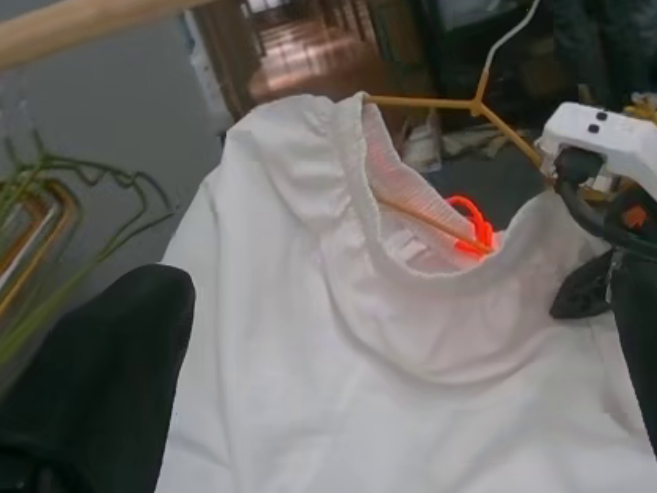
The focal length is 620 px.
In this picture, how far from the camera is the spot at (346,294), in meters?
roughly 0.405 meters
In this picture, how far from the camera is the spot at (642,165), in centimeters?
roughly 29.6 centimeters
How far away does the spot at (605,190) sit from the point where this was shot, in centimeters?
roughly 31.9 centimeters
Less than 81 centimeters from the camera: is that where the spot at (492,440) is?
yes
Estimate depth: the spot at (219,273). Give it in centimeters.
roughly 39.0 centimeters
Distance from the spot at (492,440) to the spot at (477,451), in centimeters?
roughly 1.1 centimeters
